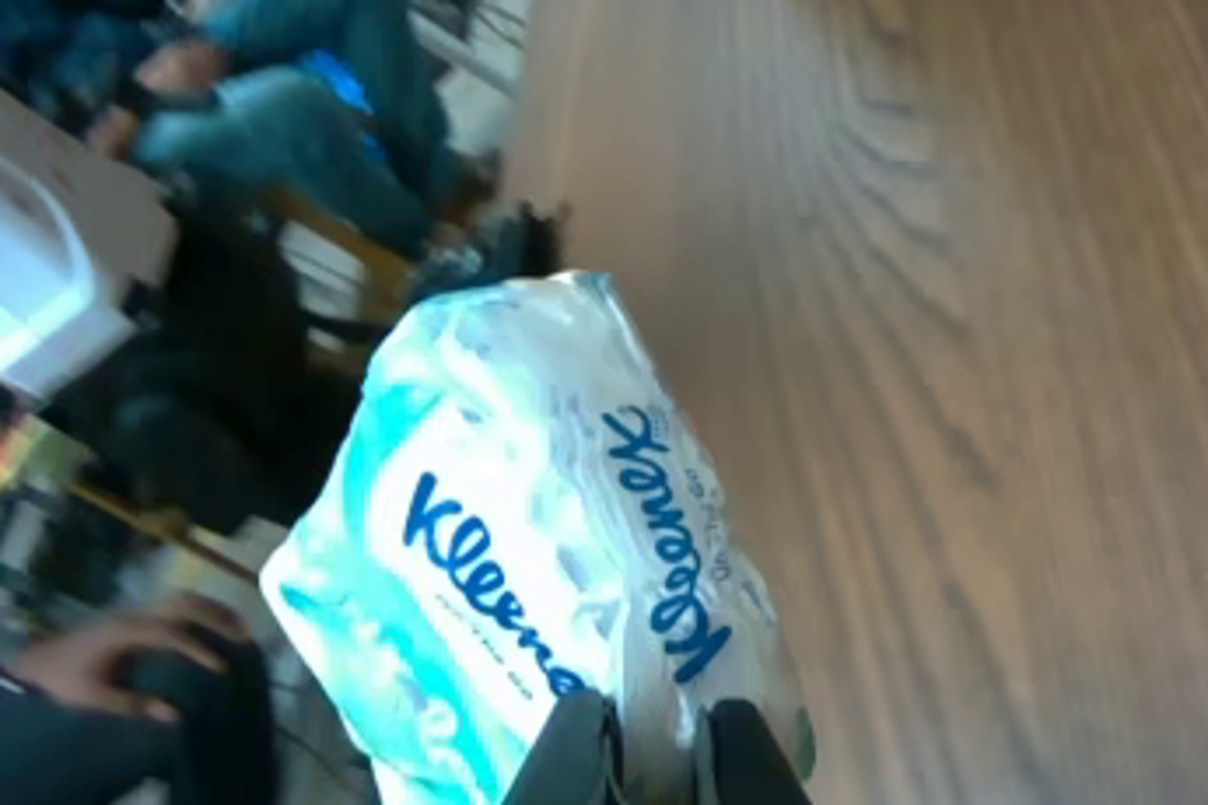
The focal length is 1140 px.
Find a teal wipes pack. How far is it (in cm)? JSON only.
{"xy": [509, 568], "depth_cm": 10.6}
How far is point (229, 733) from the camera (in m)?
0.906
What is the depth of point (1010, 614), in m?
0.256
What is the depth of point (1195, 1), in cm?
29.8
